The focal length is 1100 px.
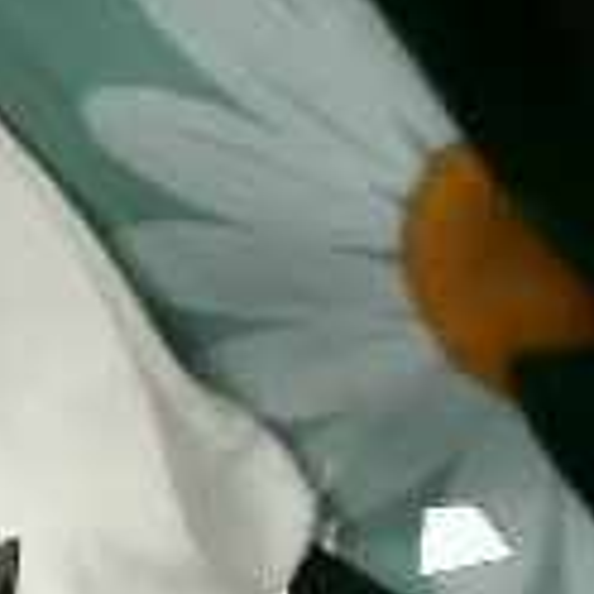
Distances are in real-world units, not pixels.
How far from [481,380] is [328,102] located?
4.4 centimetres

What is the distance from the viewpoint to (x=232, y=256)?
15.8 cm

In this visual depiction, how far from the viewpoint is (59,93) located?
15.2 cm

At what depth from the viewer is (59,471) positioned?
0.640 feet

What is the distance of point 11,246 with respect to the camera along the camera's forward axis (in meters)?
0.168

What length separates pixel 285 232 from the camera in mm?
152

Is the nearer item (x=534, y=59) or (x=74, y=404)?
(x=534, y=59)

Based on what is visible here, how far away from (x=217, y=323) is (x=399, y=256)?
0.032 m

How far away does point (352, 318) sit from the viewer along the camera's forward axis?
0.157 m

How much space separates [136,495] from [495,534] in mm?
61

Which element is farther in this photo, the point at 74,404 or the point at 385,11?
the point at 74,404

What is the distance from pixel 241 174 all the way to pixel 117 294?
0.101ft

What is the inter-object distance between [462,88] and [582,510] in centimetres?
6.6

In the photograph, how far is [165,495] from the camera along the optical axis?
0.617ft

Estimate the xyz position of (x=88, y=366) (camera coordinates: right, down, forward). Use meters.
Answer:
(-0.034, 0.011, 0.177)

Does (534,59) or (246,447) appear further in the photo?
(246,447)

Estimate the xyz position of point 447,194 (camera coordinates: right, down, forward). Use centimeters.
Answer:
(1.8, -1.3, 14.1)

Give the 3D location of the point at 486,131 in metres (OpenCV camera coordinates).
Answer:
(0.022, -0.019, 0.135)

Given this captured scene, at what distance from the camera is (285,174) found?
0.483ft

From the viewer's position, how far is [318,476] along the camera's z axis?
0.177 meters
